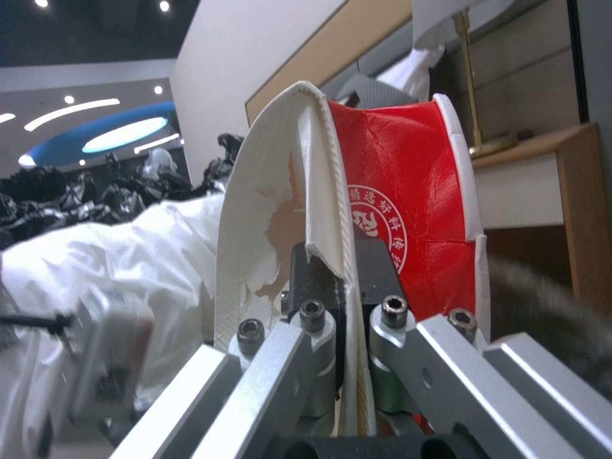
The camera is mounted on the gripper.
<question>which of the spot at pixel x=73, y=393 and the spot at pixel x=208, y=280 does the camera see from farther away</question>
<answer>The spot at pixel x=208, y=280.</answer>
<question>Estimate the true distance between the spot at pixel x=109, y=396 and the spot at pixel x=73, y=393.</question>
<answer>5.5 cm.</answer>
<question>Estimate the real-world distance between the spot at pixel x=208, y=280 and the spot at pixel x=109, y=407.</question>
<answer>21.8 cm.</answer>
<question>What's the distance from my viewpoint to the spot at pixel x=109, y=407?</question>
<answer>49.8 cm.</answer>
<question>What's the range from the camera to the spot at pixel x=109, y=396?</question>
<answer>49.5 cm.</answer>
